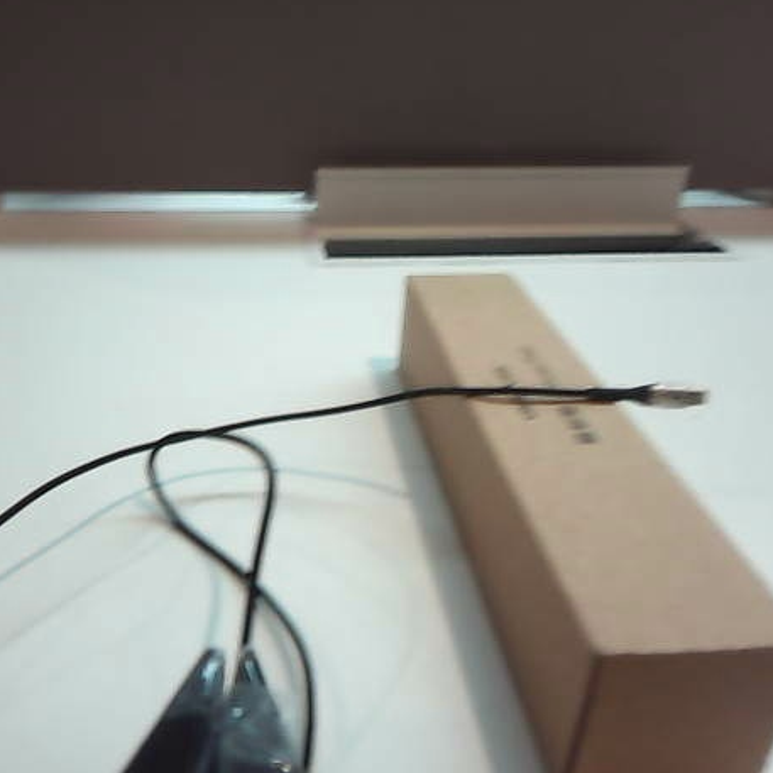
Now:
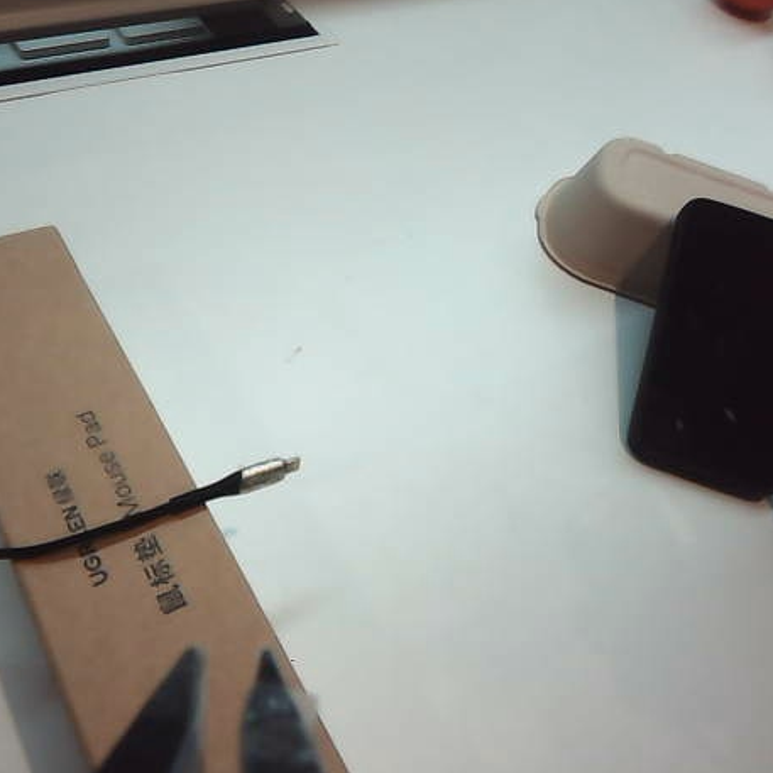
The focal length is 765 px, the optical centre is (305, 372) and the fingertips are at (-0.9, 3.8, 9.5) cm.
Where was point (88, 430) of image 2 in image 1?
[528, 355]
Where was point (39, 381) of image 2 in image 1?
[494, 329]
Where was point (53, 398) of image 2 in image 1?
[503, 337]
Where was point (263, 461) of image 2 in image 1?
[671, 387]
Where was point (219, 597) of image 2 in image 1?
[625, 445]
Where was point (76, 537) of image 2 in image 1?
[515, 389]
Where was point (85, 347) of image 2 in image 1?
[528, 321]
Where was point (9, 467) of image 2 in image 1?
[467, 359]
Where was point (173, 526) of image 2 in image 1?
[591, 407]
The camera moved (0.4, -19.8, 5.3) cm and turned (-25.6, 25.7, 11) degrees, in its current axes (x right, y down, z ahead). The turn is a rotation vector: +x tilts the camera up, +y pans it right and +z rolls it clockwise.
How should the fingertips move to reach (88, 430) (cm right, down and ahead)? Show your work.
In image 1: (528, 355)
Lens distortion: small
Corrected for the turn = (528, 355) rotated by (25.6, -25.7, -11) degrees = (135, -28)
Shift in y = -28 - 430 = -458 px
Pixels from centre = -28 - 372 = -400 px
Depth = (focal length * move down - pixels from centre * move ahead) / shift = (765 * (-19.8) - (-400) * 5.3) / (-458) = (-15147 - (-2120)) / (-458) = -13027 / (-458) = 28.4 cm
Right of the camera = (x - centre x) * depth / focal length = (88 - 305) * 28.4 / 765 = -8.1 cm
Down from the camera = (y - centre y) * depth / focal length = (430 - 372) * 28.4 / 765 = 2.2 cm
Offset = (right, down, depth) - fingertips = (-8.1, 2.2, 28.4) - (-0.9, 3.8, 9.5) = (-7.2, -1.6, 18.9) cm
Between the fingers? no
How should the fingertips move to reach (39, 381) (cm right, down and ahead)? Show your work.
In image 1: (494, 329)
Lens distortion: small
Corrected for the turn = (494, 329) rotated by (25.6, -25.7, -11) degrees = (92, -58)
Shift in y = -58 - 381 = -439 px
Pixels from centre = -58 - 372 = -430 px
Depth = (focal length * move down - pixels from centre * move ahead) / shift = (765 * (-19.8) - (-430) * 5.3) / (-439) = (-15147 - (-2279)) / (-439) = -12868 / (-439) = 29.3 cm
Right of the camera = (x - centre x) * depth / focal length = (39 - 305) * 29.3 / 765 = -10.2 cm
Down from the camera = (y - centre y) * depth / focal length = (381 - 372) * 29.3 / 765 = 0.3 cm
Offset = (right, down, depth) - fingertips = (-10.2, 0.3, 29.3) - (-0.9, 3.8, 9.5) = (-9.3, -3.5, 19.8) cm
Between the fingers? no
